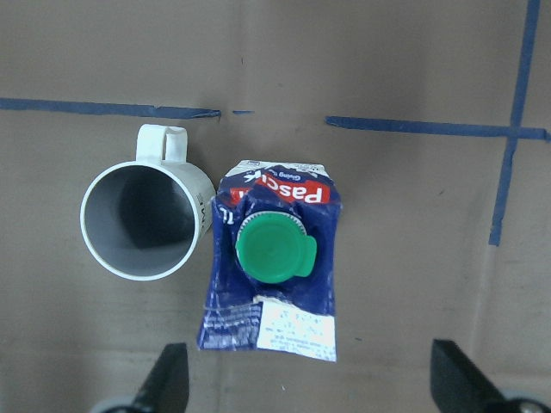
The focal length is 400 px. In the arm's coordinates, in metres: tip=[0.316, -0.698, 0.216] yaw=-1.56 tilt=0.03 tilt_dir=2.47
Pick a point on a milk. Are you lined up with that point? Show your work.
Milk: at (275, 284)
Going straight down, the gripper lands at: (305, 331)
Offset right in the picture ≈ -0.013 m
Offset up in the picture ≈ 0.020 m
Picture right, in the arm's axes = (cos(yaw), sin(yaw)) = (cos(-1.56), sin(-1.56)) = (0.011, -1.000)
Picture up, in the arm's axes = (-sin(yaw), cos(yaw)) = (1.000, 0.011)
Move = offset right × picture right + offset up × picture up = -0.013 × (0.011, -1.000) + 0.020 × (1.000, 0.011) = (0.020, 0.013) m
Target = tip + move = (0.316, -0.698) + (0.020, 0.013) = (0.336, -0.685) m
Length of the move = √(0.020² + 0.013²) = 0.024 m
Lined up (within 0.02 m)? 0.024 ≥ 0.02, so no
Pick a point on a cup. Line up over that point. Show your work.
Cup: at (146, 223)
Going straight down, the gripper lands at: (305, 331)
Offset right in the picture ≈ -0.133 m
Offset up in the picture ≈ 0.021 m
Picture right, in the arm's axes = (cos(yaw), sin(yaw)) = (cos(-1.56), sin(-1.56)) = (0.011, -1.000)
Picture up, in the arm's axes = (-sin(yaw), cos(yaw)) = (1.000, 0.011)
Move = offset right × picture right + offset up × picture up = -0.133 × (0.011, -1.000) + 0.021 × (1.000, 0.011) = (0.020, 0.133) m
Target = tip + move = (0.316, -0.698) + (0.020, 0.133) = (0.336, -0.565) m
Length of the move = √(0.020² + 0.133²) = 0.134 m
Lined up before moving (within 0.02 m)? 0.134 ≥ 0.02, so no
